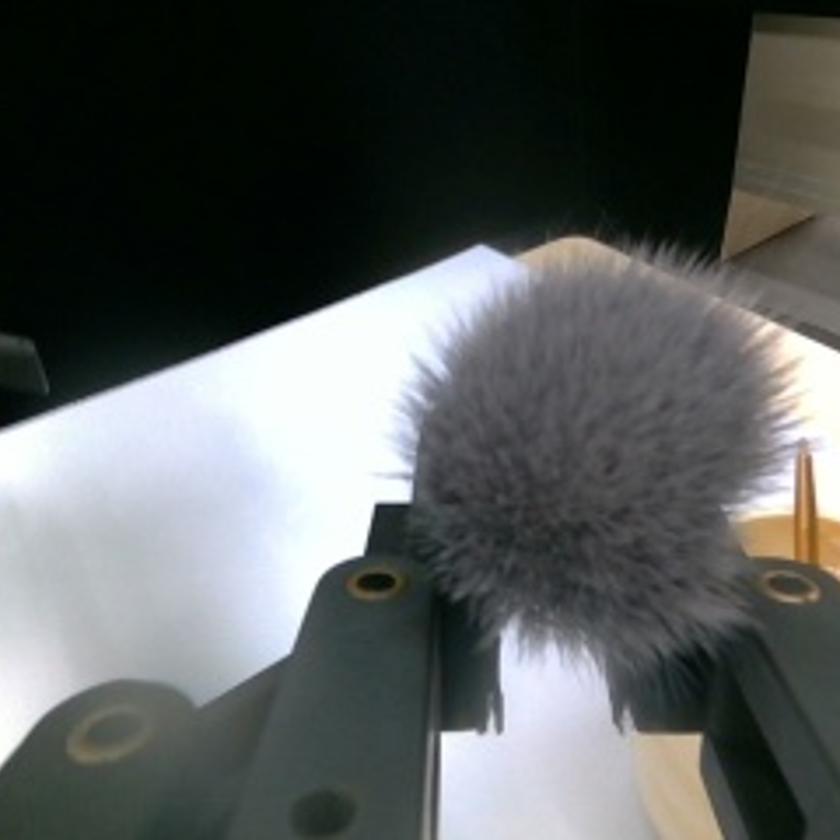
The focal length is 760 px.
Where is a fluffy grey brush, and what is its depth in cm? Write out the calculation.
Location: (600, 393)
Endpoints: (414, 463), (778, 463)
Apparent span = 778 - 414 = 364 px
Physical span ≈ 3.5 cm
Distance = focal length × physical span / apparent span = 760 × 3.5 / 364 = 7.3 cm
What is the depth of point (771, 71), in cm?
152.9
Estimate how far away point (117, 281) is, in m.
0.953
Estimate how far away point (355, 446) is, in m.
0.469
